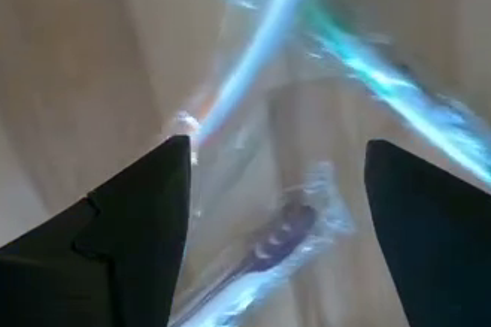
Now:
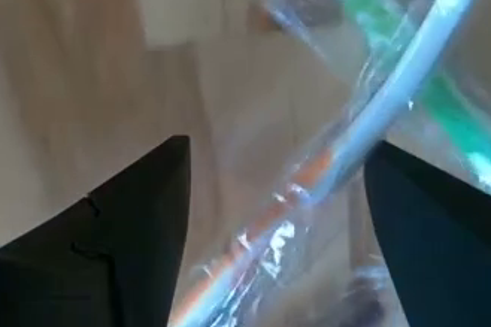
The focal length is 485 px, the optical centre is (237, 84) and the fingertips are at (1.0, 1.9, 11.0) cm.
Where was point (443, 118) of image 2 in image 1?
[326, 41]
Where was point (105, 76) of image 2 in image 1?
[45, 1]
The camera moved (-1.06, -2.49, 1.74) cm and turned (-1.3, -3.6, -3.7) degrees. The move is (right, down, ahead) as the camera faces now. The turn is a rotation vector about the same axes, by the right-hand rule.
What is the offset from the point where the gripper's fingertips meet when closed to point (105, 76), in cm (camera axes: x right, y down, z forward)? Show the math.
Same point in image 1: (45, 1)
Lens distortion: small
Corrected for the turn = (45, 1) rotated by (1.3, 3.6, 3.7) degrees = (85, -19)
Shift in y = -19 - 76 = -95 px
Pixels from centre = -19 - 84 = -103 px
Depth = (focal length * move down - pixels from centre * move ahead) / shift = (485 * (-2.49) - (-103) * 1.74) / (-95) = (-1207.65 - (-179.22)) / (-95) = -1028.43 / (-95) = 10.8 cm
Right of the camera = (x - centre x) * depth / focal length = (105 - 237) * 10.8 / 485 = -2.9 cm
Down from the camera = (y - centre y) * depth / focal length = (76 - 84) * 10.8 / 485 = -0.2 cm
Offset = (right, down, depth) - fingertips = (-2.9, -0.2, 10.8) - (1.0, 1.9, 11.0) = (-3.9, -2.1, -0.2) cm
If I closed now, would that point be between the fingertips? no
